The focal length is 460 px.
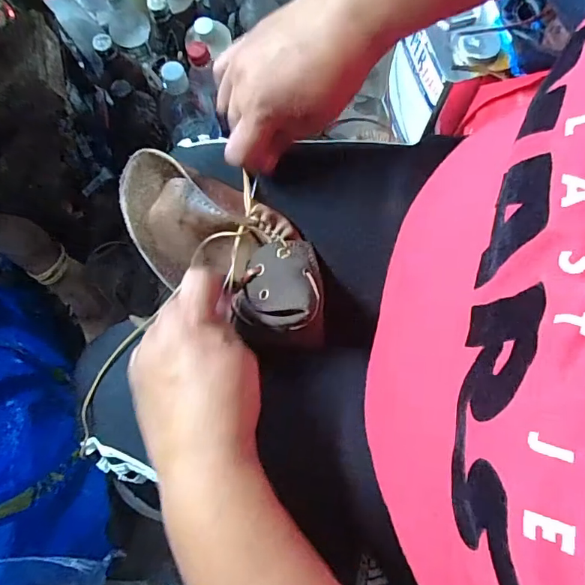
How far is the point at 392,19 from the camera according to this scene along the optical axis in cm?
27.0

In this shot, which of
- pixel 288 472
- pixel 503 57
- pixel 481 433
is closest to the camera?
pixel 481 433

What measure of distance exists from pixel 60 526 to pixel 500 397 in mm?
624

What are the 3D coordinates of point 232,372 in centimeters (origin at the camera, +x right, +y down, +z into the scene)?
(-3.4, 4.5, 26.2)

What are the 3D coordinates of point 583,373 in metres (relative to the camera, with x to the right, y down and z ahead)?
(0.087, 0.024, 0.138)

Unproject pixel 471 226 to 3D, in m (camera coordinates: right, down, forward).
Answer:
(0.089, -0.033, 0.230)

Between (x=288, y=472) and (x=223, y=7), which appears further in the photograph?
(x=223, y=7)

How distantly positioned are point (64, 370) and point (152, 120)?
39.4 cm

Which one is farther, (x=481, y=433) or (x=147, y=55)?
(x=147, y=55)

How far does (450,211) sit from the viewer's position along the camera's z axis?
25.4cm

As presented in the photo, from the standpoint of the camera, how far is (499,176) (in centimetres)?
21.1

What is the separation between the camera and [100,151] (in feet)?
2.449

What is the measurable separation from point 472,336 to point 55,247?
570 mm

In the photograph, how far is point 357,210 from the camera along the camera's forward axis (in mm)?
357

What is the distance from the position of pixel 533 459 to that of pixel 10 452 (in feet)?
1.724

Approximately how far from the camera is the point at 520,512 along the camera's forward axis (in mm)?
137

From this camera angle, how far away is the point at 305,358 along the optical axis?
348mm

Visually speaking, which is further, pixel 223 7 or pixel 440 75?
pixel 223 7

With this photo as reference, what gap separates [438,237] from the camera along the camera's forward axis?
260 mm

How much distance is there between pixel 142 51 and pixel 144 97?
0.109 meters

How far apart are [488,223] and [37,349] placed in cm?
59.6

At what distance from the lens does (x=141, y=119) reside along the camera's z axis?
720 millimetres

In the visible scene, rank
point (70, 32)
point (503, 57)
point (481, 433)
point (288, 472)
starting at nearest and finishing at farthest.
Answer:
1. point (481, 433)
2. point (288, 472)
3. point (503, 57)
4. point (70, 32)
